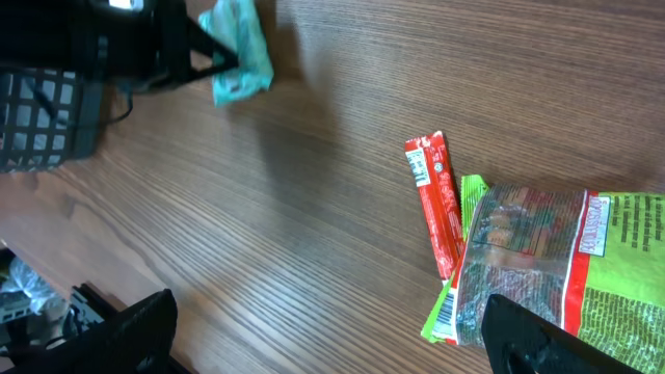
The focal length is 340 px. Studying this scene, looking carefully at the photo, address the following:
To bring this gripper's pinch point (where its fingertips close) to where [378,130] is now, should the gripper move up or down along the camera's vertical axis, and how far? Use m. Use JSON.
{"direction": "up", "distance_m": 0.087}

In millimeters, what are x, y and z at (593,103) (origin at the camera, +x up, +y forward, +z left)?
(61, 245, -194)

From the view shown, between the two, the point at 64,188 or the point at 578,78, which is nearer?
the point at 578,78

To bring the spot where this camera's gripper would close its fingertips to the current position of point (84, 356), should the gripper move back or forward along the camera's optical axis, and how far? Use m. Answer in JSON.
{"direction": "back", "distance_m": 0.033}

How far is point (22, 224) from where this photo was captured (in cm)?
63.8

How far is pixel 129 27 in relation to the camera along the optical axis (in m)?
0.257

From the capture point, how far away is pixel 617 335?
186 millimetres

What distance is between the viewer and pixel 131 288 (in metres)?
0.496

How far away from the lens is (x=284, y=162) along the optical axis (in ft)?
1.202

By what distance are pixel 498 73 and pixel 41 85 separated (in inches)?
20.96

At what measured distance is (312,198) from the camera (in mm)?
353

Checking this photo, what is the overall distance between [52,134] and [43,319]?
1.794m

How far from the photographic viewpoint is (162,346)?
88 millimetres

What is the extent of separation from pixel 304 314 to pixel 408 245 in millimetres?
140

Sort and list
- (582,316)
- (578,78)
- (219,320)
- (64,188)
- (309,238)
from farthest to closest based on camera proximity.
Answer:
(64,188) > (219,320) > (309,238) > (578,78) > (582,316)

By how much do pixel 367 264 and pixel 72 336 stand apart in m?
0.487

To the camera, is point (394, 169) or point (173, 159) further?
point (173, 159)

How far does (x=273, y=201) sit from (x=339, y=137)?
0.340 feet

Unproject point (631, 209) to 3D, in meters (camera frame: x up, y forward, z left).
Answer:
(-0.015, 0.210, -0.190)

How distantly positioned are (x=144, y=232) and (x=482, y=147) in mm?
447

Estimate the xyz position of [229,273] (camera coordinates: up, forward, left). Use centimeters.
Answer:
(-10.7, 40.8, 12.2)

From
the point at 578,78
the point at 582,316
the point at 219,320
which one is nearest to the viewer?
the point at 582,316

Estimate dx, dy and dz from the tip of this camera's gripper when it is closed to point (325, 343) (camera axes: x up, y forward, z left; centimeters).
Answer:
(-13.0, 25.7, 0.4)

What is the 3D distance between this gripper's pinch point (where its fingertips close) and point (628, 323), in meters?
0.192

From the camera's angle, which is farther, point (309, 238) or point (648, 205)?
point (309, 238)

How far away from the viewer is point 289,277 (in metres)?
0.369

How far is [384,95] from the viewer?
0.314 meters
